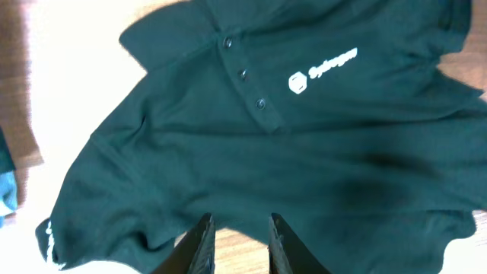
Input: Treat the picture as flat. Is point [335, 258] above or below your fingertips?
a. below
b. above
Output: a. below
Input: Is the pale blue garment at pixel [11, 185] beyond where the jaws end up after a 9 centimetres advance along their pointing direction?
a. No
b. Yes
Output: b. Yes
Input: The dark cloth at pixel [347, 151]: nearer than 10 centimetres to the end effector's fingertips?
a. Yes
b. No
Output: b. No
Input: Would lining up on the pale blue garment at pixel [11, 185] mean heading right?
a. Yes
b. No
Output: b. No
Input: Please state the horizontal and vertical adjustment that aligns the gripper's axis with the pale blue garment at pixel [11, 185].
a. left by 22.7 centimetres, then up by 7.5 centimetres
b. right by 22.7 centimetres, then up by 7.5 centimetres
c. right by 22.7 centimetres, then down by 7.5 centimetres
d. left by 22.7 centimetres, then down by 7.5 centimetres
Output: d. left by 22.7 centimetres, then down by 7.5 centimetres
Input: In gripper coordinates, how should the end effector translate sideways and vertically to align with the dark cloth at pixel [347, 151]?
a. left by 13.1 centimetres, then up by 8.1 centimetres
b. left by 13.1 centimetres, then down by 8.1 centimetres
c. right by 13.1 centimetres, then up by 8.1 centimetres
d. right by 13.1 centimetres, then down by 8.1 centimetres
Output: d. right by 13.1 centimetres, then down by 8.1 centimetres
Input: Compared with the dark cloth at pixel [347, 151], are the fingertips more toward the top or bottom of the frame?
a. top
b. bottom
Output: b. bottom
